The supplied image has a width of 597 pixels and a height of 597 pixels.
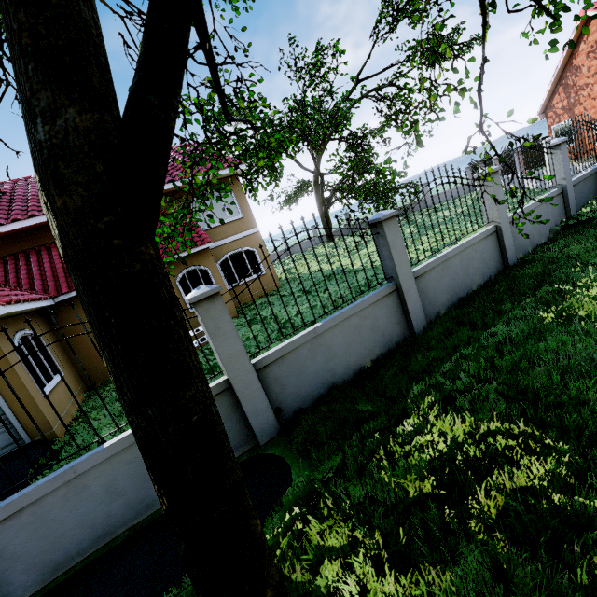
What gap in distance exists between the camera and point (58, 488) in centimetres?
356

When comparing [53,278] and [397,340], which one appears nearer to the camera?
[397,340]

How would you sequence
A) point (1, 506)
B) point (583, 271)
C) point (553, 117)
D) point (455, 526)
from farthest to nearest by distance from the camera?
point (553, 117) > point (583, 271) > point (1, 506) > point (455, 526)

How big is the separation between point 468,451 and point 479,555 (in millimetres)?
1024

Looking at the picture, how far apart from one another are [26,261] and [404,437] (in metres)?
13.5

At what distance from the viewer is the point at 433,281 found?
6500 mm

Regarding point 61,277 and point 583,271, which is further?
point 61,277

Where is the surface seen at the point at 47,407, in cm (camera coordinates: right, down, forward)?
(-597, 258, 709)

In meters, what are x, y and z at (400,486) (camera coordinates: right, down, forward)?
(1.03, 1.89, 3.00)

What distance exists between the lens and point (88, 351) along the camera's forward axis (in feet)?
34.0

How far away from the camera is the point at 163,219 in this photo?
480 centimetres

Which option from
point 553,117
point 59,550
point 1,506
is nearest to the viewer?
point 1,506

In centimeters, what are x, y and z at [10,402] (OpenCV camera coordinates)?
(-628, 227, 651)

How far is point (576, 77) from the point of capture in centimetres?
1489

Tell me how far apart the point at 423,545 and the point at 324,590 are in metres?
0.93

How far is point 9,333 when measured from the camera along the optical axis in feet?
23.3

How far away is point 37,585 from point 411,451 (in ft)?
15.1

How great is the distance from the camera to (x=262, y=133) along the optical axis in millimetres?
5332

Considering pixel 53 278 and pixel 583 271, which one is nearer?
pixel 583 271

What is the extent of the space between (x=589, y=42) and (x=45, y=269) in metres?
24.7

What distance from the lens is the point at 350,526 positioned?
2768mm

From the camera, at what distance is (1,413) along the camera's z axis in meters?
6.53

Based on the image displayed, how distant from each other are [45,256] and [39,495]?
10476 mm
